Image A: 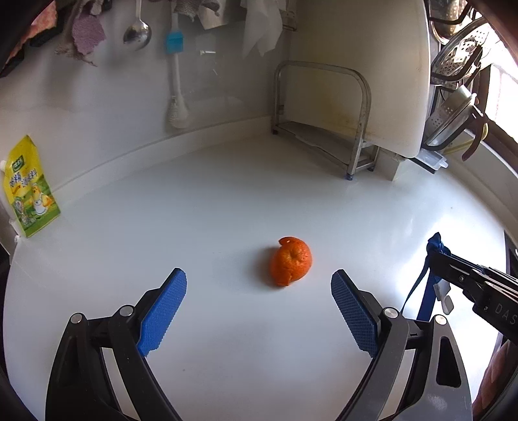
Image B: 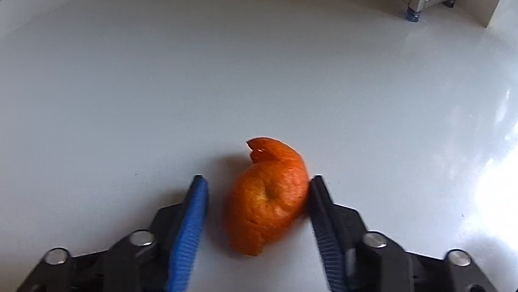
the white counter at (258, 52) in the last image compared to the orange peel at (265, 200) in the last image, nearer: The orange peel
